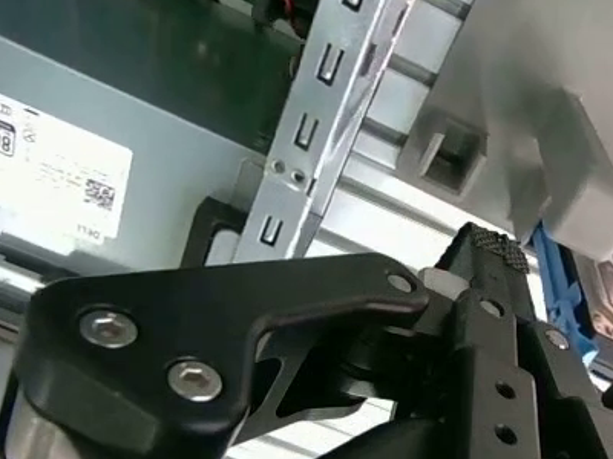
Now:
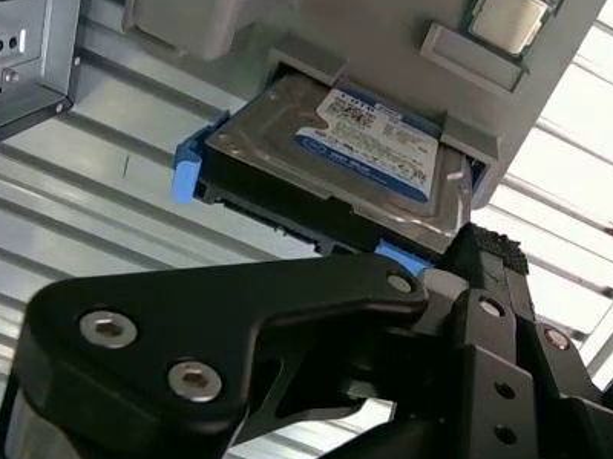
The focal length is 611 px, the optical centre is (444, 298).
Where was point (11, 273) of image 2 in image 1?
hidden
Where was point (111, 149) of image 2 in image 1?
hidden
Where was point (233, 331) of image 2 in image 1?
on the gripper
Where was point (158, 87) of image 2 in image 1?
[405, 208]
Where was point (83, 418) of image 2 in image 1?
on the gripper
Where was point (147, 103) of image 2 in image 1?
[392, 220]
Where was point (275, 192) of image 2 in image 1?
out of view
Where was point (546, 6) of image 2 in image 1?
out of view
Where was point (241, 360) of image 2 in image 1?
on the gripper
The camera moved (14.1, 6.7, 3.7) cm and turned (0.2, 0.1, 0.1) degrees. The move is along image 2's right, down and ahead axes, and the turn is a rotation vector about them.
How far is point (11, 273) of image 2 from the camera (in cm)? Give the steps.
Match in image 1: hidden, so can't triangulate
Depth by eye ~ 42.4 cm
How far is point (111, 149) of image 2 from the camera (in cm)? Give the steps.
Match in image 1: hidden, so can't triangulate
Depth by eye ~ 37.2 cm
